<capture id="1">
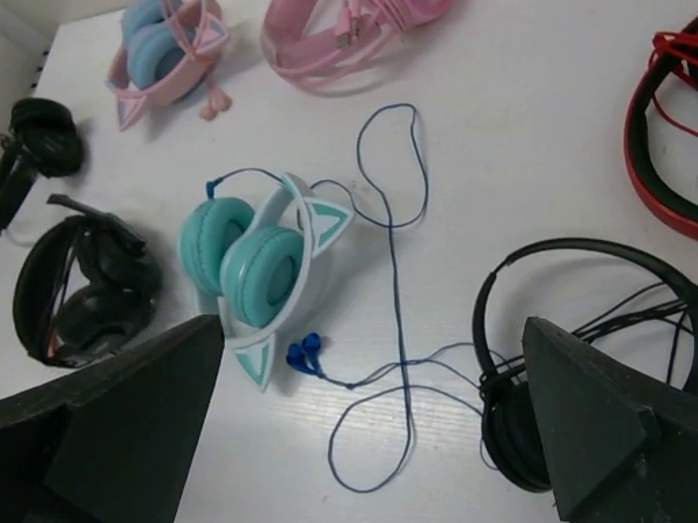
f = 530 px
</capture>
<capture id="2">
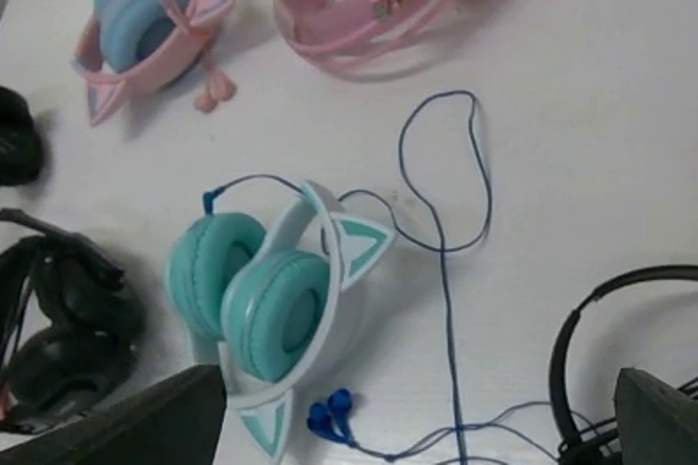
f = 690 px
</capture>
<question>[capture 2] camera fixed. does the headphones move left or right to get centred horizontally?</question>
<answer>right</answer>
